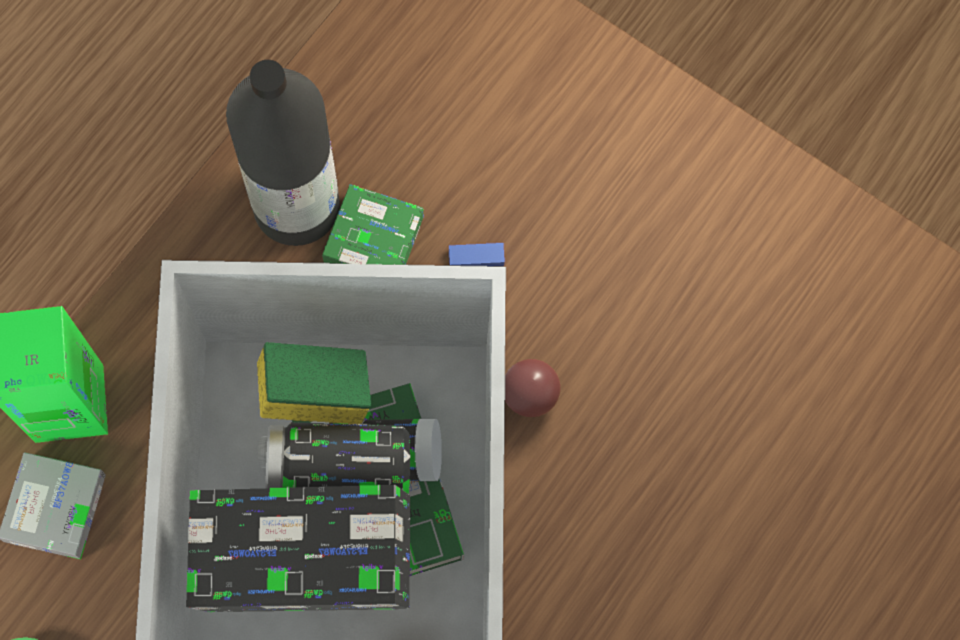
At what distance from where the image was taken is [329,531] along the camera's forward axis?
4.730ft

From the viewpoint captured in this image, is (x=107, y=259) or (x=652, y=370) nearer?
(x=652, y=370)

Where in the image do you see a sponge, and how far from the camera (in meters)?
(313,383), 1.528 meters

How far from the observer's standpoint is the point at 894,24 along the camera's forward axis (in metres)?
2.67

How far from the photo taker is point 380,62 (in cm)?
182.4

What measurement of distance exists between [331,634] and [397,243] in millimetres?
387

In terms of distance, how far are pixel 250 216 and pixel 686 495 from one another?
519 millimetres

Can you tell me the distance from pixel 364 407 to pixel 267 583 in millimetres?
184

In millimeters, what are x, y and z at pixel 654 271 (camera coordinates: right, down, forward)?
(176, -49, 1764)

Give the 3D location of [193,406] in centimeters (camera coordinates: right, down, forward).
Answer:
(-27.1, 8.2, 165.1)

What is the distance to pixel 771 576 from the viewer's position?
66.00 inches

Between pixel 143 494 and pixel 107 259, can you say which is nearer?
pixel 143 494

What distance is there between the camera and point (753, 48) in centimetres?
264.8

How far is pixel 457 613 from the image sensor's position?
1.66 m

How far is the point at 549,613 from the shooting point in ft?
5.45

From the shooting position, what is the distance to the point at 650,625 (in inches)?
65.37

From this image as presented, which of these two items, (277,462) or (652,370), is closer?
(277,462)

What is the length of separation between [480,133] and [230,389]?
369 millimetres
